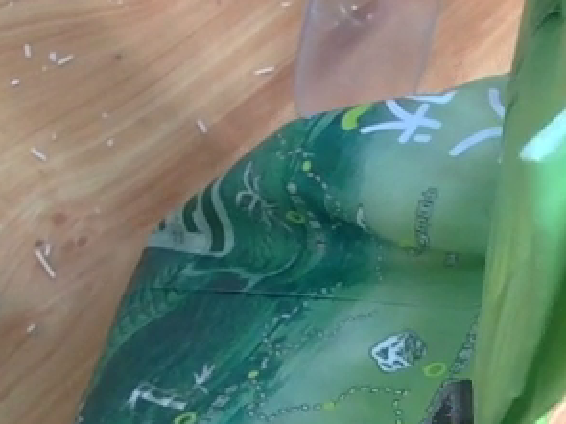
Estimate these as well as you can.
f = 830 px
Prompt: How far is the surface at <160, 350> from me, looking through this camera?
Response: 0.246 m.

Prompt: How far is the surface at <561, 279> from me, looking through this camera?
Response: 0.094 m.

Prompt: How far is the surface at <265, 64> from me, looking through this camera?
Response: 0.396 m.

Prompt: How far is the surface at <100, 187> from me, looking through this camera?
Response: 0.351 m.

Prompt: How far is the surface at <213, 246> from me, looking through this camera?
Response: 0.270 m.

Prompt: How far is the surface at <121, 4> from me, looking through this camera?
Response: 0.377 m.

